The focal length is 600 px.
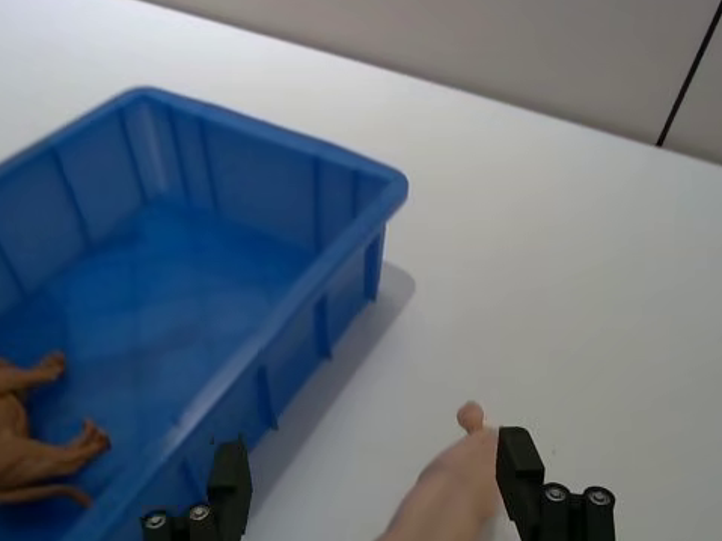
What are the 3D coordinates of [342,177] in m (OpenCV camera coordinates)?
(-0.009, -0.046, 0.298)

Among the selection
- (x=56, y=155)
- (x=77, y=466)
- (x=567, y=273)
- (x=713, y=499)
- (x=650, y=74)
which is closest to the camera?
(x=77, y=466)

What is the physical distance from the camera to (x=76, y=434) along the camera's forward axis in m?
0.257

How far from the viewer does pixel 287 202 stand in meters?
0.329

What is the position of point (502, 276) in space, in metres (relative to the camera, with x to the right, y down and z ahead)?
(0.082, 0.004, 0.345)

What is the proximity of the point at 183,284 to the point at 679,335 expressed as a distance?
10.72 inches

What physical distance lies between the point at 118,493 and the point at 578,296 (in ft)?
0.863

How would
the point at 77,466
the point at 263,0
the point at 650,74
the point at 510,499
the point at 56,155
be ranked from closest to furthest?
the point at 510,499 < the point at 77,466 < the point at 56,155 < the point at 650,74 < the point at 263,0

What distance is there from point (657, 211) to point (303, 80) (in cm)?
28.8

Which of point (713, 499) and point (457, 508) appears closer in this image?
point (457, 508)

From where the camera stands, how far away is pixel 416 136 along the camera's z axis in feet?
1.456

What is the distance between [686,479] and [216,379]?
0.692 feet

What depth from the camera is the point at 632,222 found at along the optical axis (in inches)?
15.21

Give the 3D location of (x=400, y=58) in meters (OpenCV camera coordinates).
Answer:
(0.034, -0.183, 0.521)

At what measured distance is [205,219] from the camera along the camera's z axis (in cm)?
36.1

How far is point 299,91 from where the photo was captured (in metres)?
0.483

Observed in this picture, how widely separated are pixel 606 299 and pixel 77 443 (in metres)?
0.280

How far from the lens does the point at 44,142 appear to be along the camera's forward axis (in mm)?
295

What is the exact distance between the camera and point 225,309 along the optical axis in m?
0.313

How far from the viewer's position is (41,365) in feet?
0.851

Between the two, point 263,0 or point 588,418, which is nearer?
point 588,418

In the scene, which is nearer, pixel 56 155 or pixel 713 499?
pixel 713 499

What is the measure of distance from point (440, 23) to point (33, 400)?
403mm
